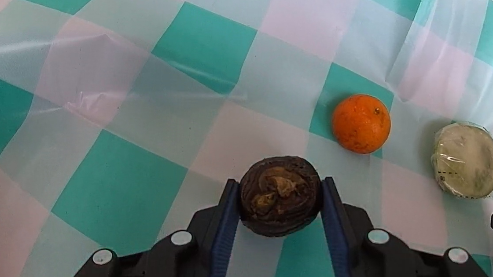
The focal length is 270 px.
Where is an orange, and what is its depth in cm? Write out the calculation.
Position in the image: (362, 118)
Edges: (361, 94), (361, 153)
Apparent size = 153 - 94 = 59 px
Real size ~ 3.6 cm
Depth = focal length * real size / apparent size = 270 * 3.6 / 59 = 16.5 cm
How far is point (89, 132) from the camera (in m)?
0.12
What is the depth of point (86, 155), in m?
0.12
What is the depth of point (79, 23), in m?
0.12
